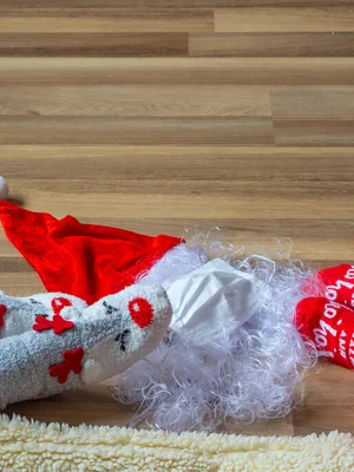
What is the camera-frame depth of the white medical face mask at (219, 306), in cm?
128.1
